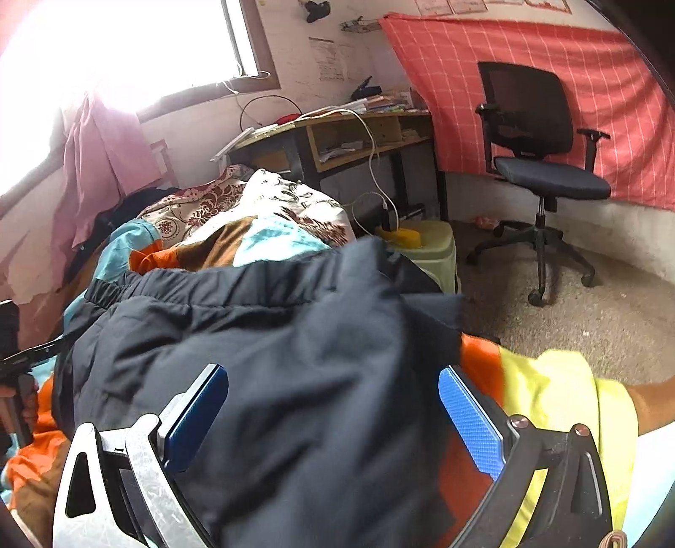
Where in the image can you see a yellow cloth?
(561, 396)

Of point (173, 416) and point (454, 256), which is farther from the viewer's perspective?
point (454, 256)

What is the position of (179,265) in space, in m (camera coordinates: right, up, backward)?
(-0.277, 0.050, -0.410)

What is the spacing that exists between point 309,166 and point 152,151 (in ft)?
1.707

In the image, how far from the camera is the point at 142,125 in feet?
1.709

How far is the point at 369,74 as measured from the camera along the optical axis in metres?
1.143

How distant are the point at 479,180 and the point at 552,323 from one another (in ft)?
2.968

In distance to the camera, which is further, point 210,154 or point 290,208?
point 210,154

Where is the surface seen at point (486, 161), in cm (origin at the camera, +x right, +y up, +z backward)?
(63.6, 55.1, -84.1)

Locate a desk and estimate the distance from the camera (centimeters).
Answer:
[358,139], 77.7 centimeters

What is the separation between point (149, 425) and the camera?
2.38 inches

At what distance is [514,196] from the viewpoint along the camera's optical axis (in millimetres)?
1111

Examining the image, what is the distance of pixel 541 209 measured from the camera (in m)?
0.810

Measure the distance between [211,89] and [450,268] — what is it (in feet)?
3.347

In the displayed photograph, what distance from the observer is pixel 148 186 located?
0.566m

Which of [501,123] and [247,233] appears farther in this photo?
[501,123]

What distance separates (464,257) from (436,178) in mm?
543

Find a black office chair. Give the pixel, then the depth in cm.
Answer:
[540, 169], 64.9 cm

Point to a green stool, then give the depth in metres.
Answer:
(426, 249), 0.686 metres

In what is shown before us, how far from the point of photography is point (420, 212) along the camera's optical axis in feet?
5.030

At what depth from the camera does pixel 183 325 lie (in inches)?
7.40
